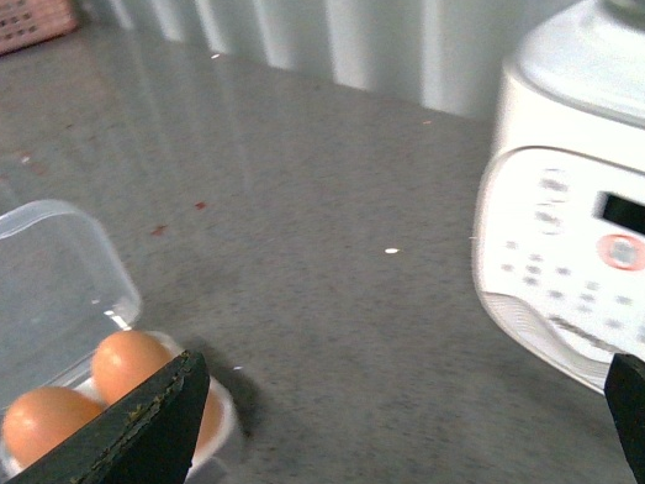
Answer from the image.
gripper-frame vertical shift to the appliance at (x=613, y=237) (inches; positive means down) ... 1
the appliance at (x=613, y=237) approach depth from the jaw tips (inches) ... 4
